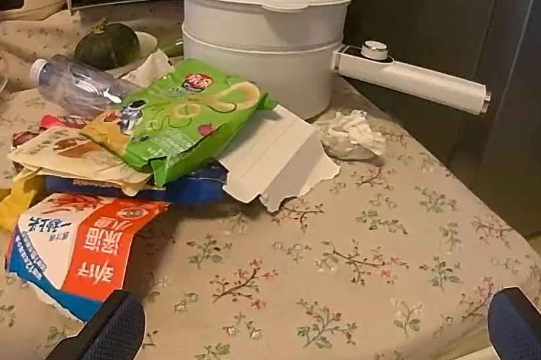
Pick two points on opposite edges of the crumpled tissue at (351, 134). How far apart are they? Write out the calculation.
True span ≈ 7.3 cm
Edge pixels: (320, 134), (383, 136)
Apparent span = √((383 - 320)² + (136 - 134)²) = 63 px
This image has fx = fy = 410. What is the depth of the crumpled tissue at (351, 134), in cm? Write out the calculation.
Depth = focal length × true span / apparent span = 410 × 7.3 / 63 = 47.5 cm
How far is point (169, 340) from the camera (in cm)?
27.9
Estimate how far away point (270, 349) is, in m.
0.287
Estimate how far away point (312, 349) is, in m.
0.290
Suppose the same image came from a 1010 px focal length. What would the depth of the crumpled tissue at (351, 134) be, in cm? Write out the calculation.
Depth = focal length × true span / apparent span = 1010 × 7.3 / 63 = 117.0 cm
